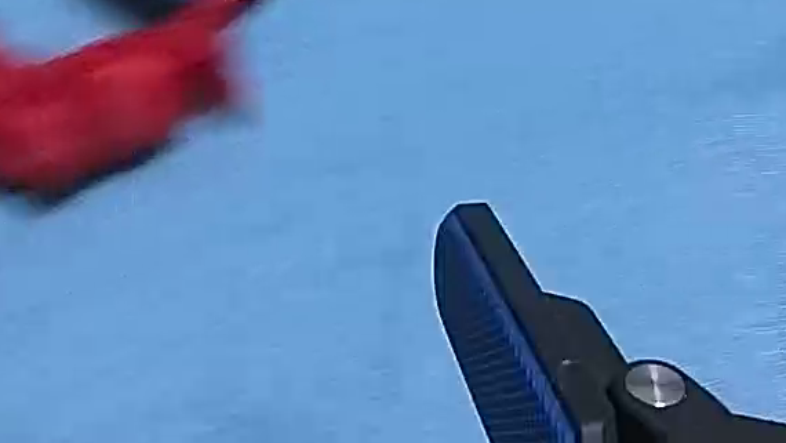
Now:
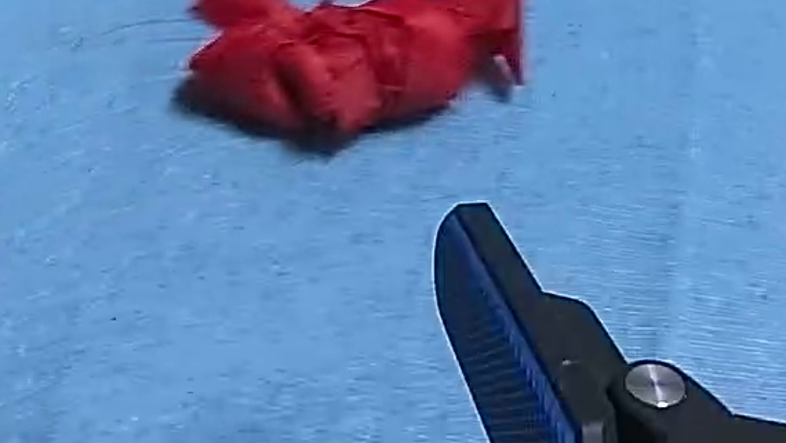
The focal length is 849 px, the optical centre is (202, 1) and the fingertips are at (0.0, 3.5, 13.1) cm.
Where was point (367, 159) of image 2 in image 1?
[93, 206]
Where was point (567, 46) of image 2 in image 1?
[315, 53]
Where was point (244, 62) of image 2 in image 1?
out of view
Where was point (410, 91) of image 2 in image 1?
[120, 135]
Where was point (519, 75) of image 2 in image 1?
[243, 98]
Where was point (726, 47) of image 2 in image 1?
[494, 28]
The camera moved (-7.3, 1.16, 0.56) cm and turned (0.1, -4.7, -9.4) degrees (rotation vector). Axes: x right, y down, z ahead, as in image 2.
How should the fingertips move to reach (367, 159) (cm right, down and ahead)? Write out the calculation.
In image 1: (93, 206)
Lens distortion: small
With the camera's turn undone = (93, 206) rotated by (-0.1, 4.7, 9.4) degrees = (131, 191)
Parallax in x = 131 − 367 = -236 px
Pixels from centre = 131 − 202 = -71 px
Depth = (focal length × move right − pixels from centre × move ahead) / parallax = (849 × (-7.3) − (-71) × 0.56) / (-236) = (-6197.7 − (-39.76)) / (-236) = -6157.94 / (-236) = 26.1 cm
Right of the camera ≈ 5.2 cm
Down from the camera ≈ 5.0 cm
From the fingertips = (right, down, depth) − fingertips = (5.2, 5.0, 26.1) − (0.0, 3.5, 13.1) = (5.2, 1.5, 13.0) cm
Would closing now pinch that exact spot? no
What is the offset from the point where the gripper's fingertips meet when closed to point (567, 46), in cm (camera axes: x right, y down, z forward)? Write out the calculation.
In image 1: (315, 53)
Lens distortion: too large to triangulate
Depth by eye ≈ 28.8 cm
Right of the camera ≈ 13.2 cm
Down from the camera ≈ 1.6 cm
From the fingertips = (right, down, depth) − fingertips = (13.2, 1.6, 28.8) − (0.0, 3.5, 13.1) = (13.2, -1.9, 15.7) cm
Would closing now pinch that exact spot? no
